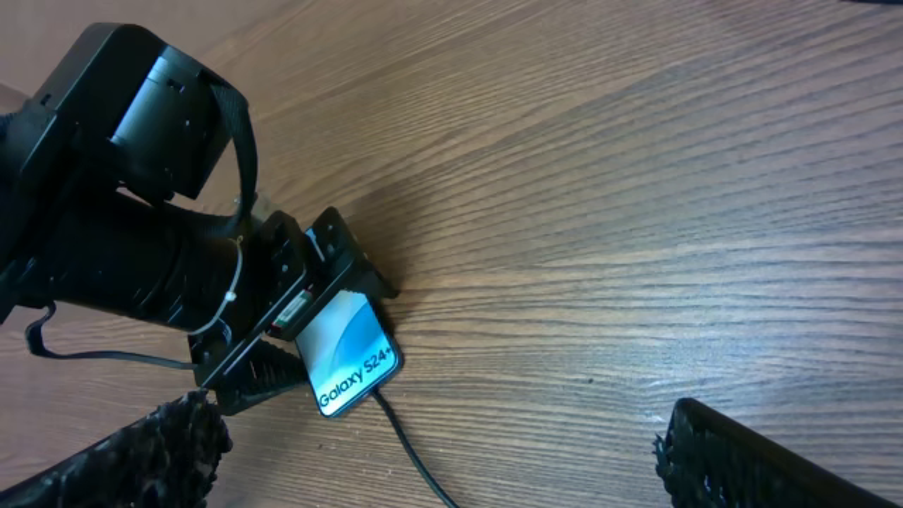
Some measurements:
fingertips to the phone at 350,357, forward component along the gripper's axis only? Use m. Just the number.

0.203

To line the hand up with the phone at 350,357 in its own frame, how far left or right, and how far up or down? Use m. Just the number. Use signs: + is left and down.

0.073, 0.141

